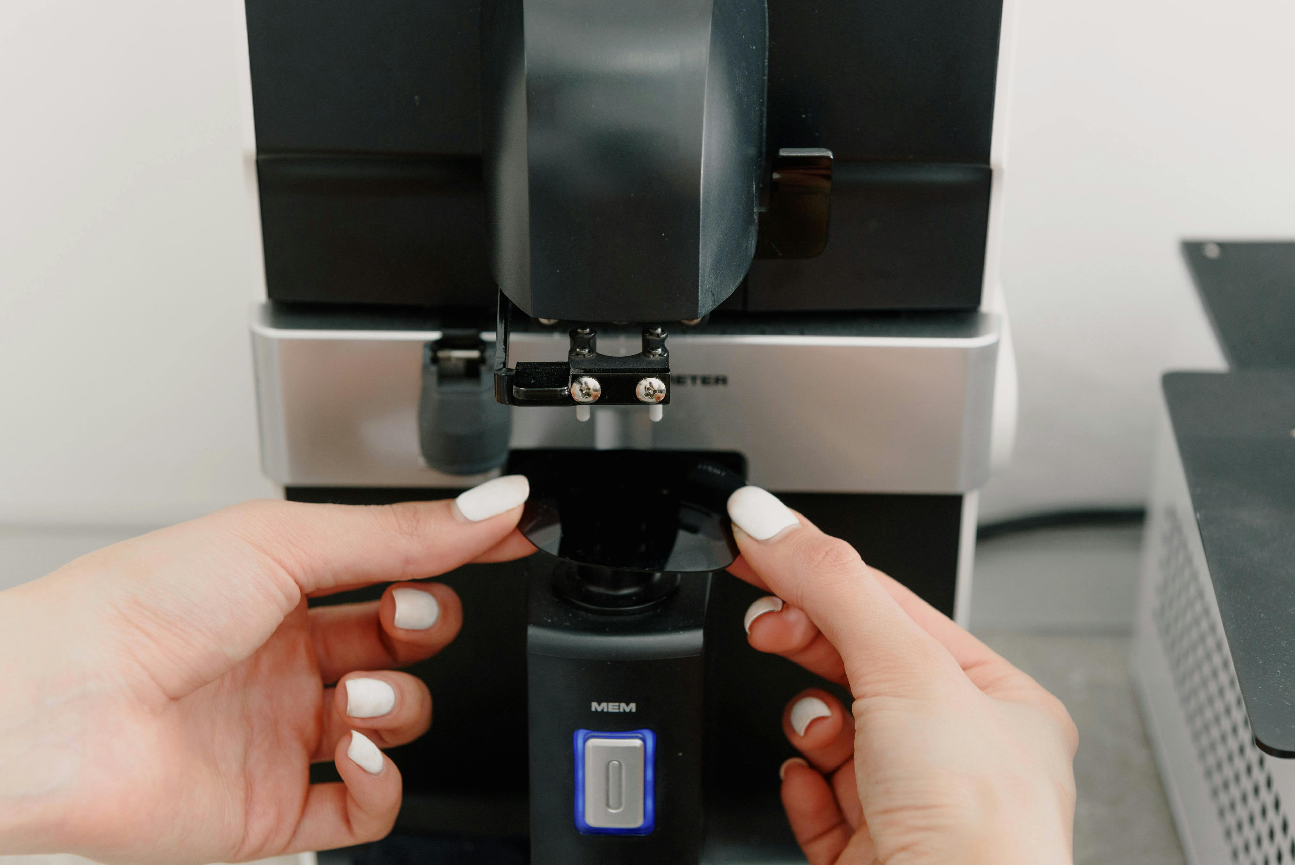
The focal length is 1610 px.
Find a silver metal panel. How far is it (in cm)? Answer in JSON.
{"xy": [712, 404], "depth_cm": 45.1}
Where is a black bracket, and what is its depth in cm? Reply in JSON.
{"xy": [582, 371], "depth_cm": 37.7}
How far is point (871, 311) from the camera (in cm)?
45.7
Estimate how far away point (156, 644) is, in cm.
41.1
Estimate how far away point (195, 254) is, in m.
0.619
